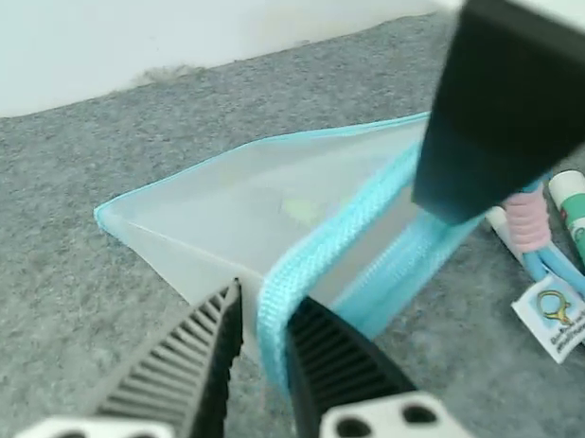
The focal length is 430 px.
If I'm looking through this camera, how far away is the paper tag at (556, 317)?
Answer:
19.6 cm.
camera-to-spot at (239, 94) minus camera-to-spot at (149, 166)?
Answer:
5.7 cm.
What's the additional depth of the spot at (551, 196) compared with the spot at (516, 352)?
Answer:
6.0 cm.
How far does the spot at (19, 282) lie from the point of view of this shot?
Answer:
24.0 cm.
what depth is the spot at (470, 251) at
Answer:
22.5 cm.
What's the camera depth reading for the spot at (166, 43)?
Answer:
38.3 cm.
Tell me the distance between the spot at (149, 166) and the paper tag at (556, 317).
Answer:
25.8 cm.
